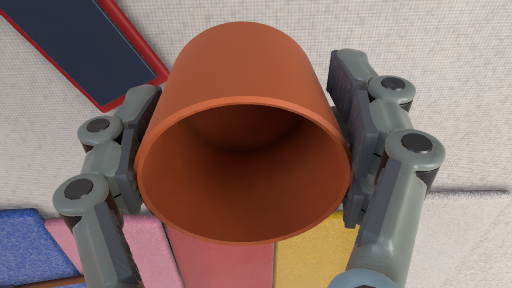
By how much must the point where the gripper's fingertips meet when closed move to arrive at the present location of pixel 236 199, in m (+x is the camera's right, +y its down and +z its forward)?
(-0.004, 0.042, 0.005)

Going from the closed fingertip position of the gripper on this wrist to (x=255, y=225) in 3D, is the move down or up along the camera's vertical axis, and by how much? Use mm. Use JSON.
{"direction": "down", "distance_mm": 51}

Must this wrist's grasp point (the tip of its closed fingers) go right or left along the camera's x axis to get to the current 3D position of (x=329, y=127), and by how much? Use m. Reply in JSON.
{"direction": "right", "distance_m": 0.026}

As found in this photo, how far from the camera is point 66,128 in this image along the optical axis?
32.4 centimetres

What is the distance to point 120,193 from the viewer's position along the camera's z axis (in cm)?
10.7

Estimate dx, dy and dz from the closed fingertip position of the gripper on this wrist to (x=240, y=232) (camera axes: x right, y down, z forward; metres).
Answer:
(-0.001, 0.053, -0.007)

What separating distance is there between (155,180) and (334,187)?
0.213 ft

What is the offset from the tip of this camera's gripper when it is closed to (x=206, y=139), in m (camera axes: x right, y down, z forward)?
(-0.019, 0.015, 0.021)

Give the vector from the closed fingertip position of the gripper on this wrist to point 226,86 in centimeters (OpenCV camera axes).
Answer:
(-0.3, 0.1, -5.1)

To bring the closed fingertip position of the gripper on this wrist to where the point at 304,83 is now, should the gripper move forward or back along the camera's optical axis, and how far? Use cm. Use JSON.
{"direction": "back", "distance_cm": 3.8}

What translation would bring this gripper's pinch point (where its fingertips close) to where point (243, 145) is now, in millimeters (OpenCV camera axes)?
(-1, 18, 24)

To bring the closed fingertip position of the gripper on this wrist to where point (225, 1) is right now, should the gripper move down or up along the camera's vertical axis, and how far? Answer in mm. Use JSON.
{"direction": "up", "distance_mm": 89}

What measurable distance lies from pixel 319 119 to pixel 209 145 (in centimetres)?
8.3

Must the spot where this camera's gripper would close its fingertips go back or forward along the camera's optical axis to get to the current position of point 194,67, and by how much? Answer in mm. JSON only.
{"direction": "back", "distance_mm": 34}

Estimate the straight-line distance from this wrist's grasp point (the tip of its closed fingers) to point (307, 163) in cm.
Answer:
3.7

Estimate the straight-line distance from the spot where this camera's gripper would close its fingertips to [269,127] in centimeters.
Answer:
2.3

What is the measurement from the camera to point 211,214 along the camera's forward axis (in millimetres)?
140

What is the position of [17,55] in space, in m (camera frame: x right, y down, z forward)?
(-0.193, -0.072, 0.274)

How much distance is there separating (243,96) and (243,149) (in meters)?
0.08

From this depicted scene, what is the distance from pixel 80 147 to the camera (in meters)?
0.34
